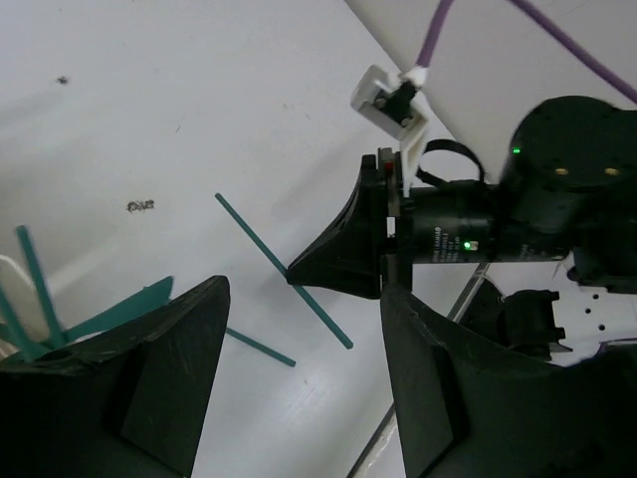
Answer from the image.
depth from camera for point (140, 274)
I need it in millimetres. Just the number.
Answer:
411
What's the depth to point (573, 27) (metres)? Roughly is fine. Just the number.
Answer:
0.55
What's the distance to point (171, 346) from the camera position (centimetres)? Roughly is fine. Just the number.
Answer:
9
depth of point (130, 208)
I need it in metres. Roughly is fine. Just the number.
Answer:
0.43
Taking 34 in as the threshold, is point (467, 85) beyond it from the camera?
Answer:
Nope.
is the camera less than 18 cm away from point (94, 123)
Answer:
Nope.
